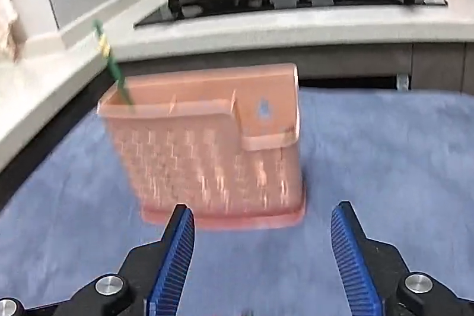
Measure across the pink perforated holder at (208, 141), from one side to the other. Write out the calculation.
True size ≈ 16.4 cm
Edge pixels: (196, 71), (206, 228)
Apparent size = √((206 - 196)² + (228 - 71)²) = 157 px
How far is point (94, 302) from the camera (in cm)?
6.7
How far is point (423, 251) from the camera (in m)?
0.313
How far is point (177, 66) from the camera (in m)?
0.805
